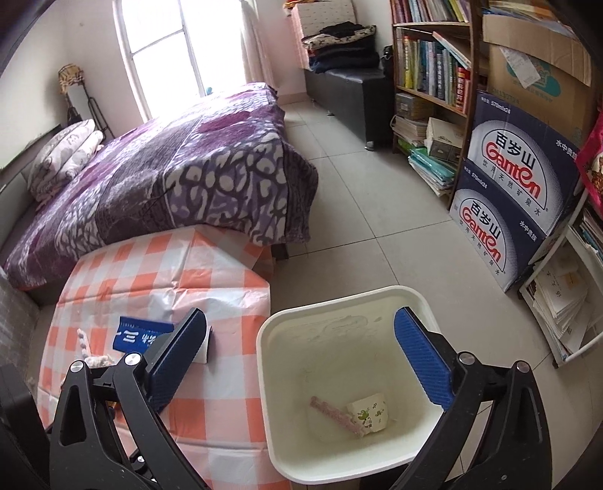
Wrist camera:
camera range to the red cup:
not in this picture
bin pixel:
(x=264, y=362)
purple bed pixel:
(x=170, y=177)
